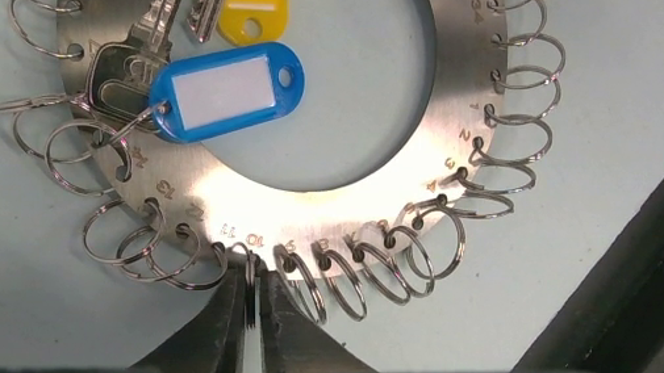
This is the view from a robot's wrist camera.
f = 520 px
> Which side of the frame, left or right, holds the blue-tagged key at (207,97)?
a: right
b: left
b: left
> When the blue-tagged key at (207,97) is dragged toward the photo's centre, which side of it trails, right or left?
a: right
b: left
b: left
